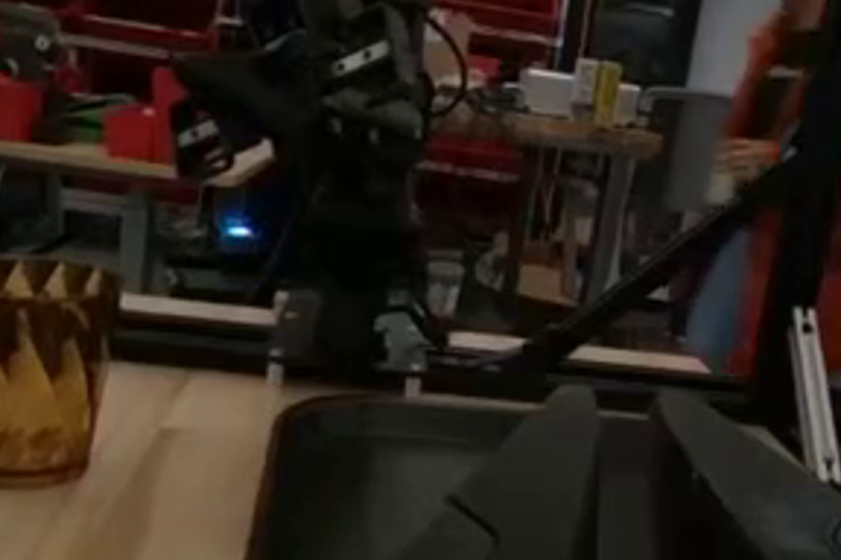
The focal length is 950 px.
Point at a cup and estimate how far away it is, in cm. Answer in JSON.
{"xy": [30, 301], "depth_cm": 49.3}
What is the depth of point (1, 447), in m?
0.51
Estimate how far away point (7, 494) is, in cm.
50.5
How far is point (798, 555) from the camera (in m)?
0.07
